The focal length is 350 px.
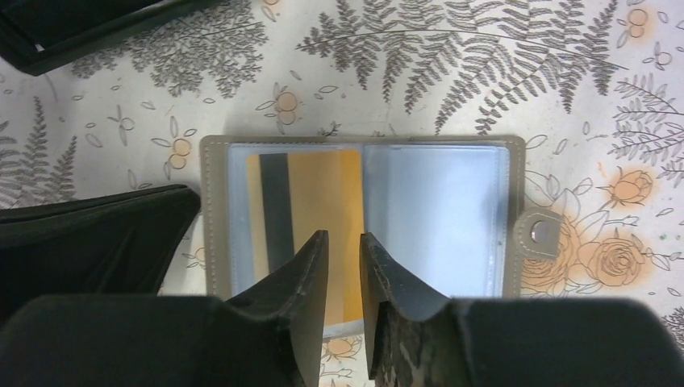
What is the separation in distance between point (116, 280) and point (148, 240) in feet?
0.068

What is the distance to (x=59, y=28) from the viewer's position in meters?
0.143

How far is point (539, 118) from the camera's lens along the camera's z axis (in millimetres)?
176

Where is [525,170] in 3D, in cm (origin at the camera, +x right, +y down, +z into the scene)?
(9.3, -1.4, 17.9)

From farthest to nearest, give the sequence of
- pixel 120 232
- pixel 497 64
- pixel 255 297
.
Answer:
pixel 497 64
pixel 120 232
pixel 255 297

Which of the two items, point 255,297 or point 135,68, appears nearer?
point 255,297

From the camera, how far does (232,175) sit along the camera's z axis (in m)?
0.154

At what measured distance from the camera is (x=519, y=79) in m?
0.174

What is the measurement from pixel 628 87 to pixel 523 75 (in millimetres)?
53

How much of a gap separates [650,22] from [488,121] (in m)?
0.090

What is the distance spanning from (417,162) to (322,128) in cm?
5.2

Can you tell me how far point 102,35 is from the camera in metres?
0.148

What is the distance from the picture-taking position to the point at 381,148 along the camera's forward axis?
17.7cm

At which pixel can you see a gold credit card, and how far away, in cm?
[323, 201], 16.3 cm

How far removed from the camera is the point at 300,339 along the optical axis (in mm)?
69

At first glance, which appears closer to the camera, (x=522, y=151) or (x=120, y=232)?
(x=120, y=232)

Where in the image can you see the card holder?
[363,218]

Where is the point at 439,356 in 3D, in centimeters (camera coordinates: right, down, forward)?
(1.1, 1.8, 3.9)

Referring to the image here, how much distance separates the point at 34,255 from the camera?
0.401ft
